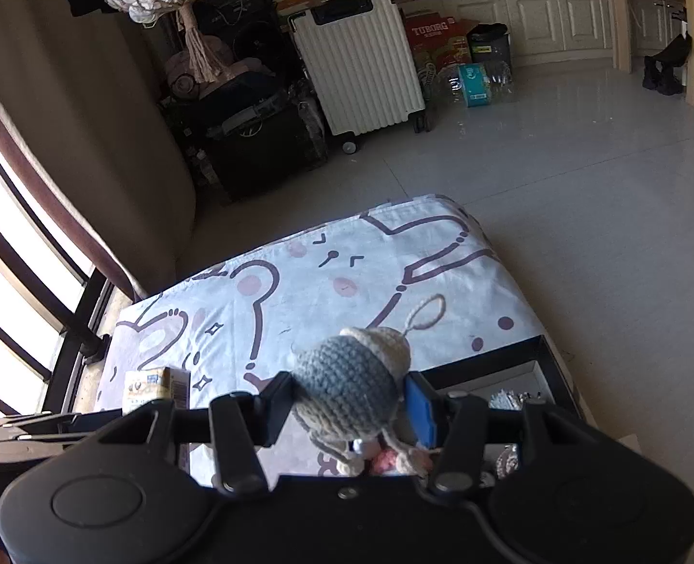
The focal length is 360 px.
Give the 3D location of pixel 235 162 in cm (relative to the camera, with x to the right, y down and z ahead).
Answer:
(-37.0, -39.9, 111.4)

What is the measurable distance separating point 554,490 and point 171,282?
0.958 metres

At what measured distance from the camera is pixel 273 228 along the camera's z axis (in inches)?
40.11

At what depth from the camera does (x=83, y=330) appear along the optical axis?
26.89 inches

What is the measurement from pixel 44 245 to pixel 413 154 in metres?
1.092

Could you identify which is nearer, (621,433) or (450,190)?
(621,433)

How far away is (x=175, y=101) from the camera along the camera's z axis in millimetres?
1089

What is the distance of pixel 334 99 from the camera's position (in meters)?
1.088

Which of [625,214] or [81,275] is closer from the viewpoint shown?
[625,214]

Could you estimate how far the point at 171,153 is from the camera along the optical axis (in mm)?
1104

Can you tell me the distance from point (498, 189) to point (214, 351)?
0.751 metres

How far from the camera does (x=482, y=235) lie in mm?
536

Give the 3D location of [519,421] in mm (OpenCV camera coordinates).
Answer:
(45, 36, 80)

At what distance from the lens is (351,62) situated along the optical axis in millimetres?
997

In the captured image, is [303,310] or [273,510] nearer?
[273,510]

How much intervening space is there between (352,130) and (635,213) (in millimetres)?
924

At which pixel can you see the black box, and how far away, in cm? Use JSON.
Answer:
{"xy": [547, 357], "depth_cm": 28.5}

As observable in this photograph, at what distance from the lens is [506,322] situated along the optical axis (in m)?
0.393

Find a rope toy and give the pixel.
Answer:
(508, 398)
